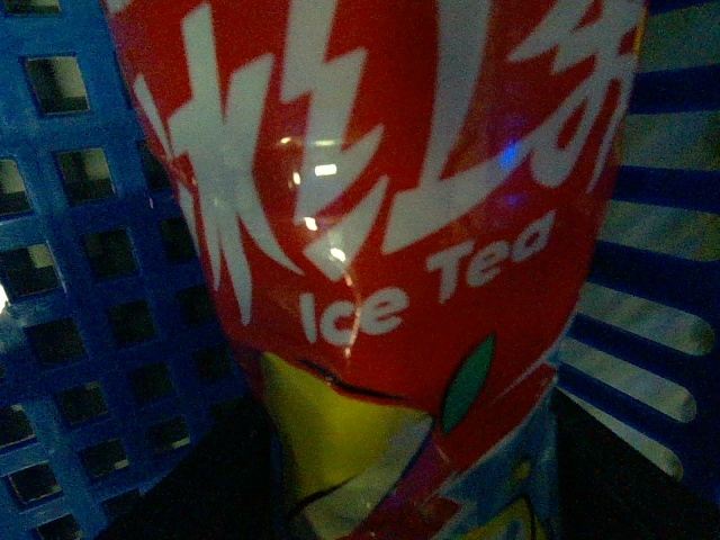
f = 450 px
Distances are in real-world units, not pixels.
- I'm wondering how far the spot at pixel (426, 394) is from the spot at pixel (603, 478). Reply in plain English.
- 3.2 centimetres
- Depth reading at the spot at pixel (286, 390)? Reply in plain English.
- Looks like 6.5 centimetres.
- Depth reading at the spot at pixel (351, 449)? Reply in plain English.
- It's roughly 6.3 centimetres from the lens.
